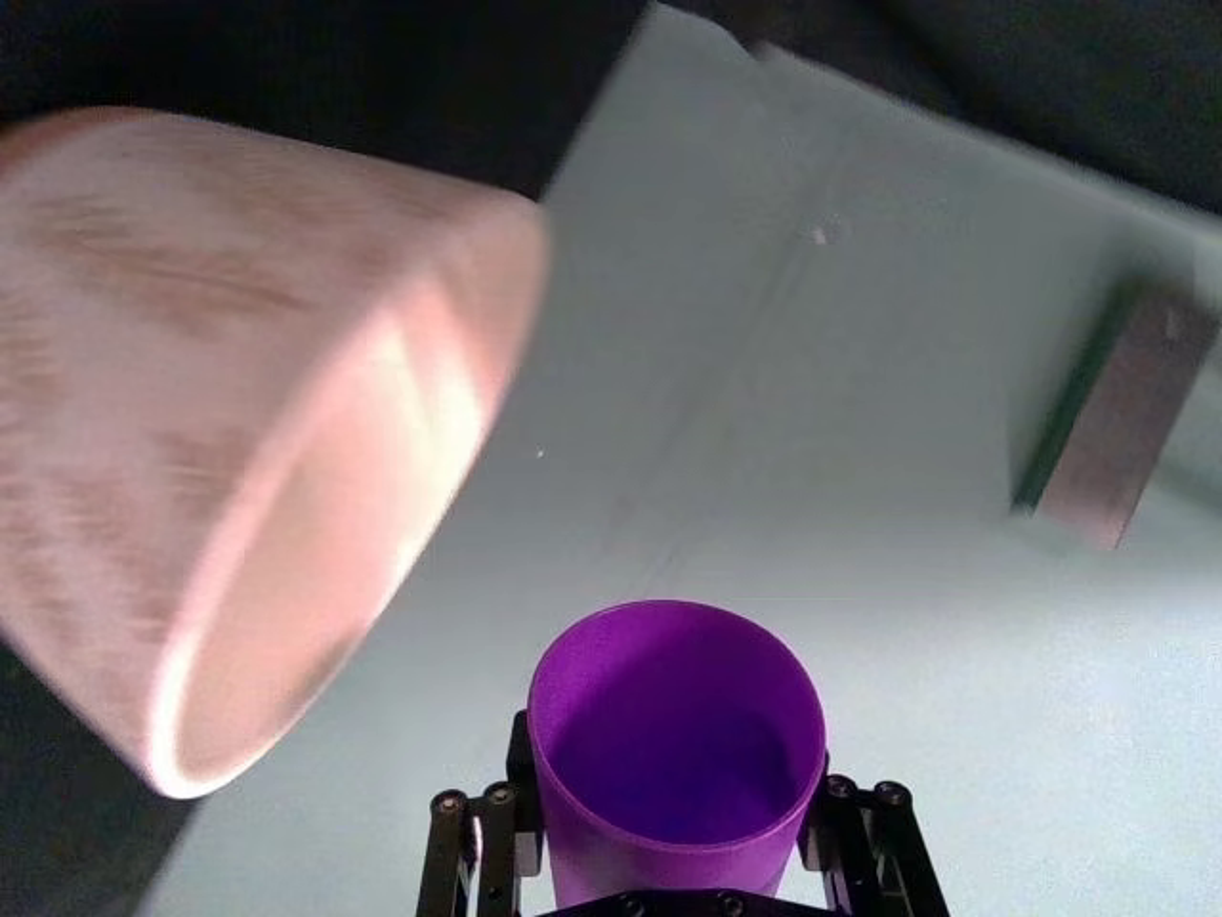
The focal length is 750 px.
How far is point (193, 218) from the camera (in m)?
0.111
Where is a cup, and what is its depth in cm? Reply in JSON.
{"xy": [264, 333], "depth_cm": 10.1}
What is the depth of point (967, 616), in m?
0.732
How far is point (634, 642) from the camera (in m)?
0.159
